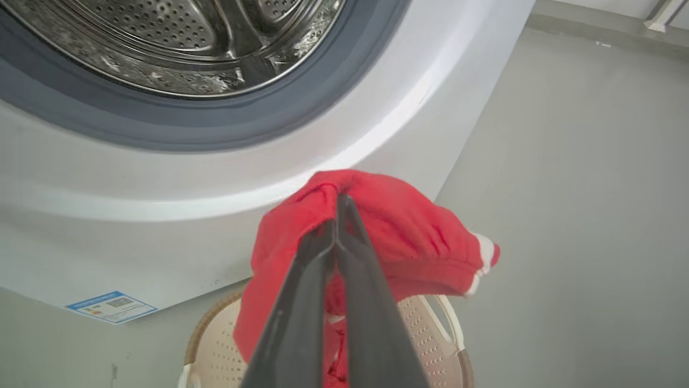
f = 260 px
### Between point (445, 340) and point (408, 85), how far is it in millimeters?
Approximately 310 millimeters.

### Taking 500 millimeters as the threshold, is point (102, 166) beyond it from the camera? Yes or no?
no

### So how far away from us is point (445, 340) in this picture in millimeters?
I'd say 325 millimeters.

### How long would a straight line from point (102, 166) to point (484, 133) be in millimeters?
Around 829 millimeters, point to point.

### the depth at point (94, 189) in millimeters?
About 244 millimeters.

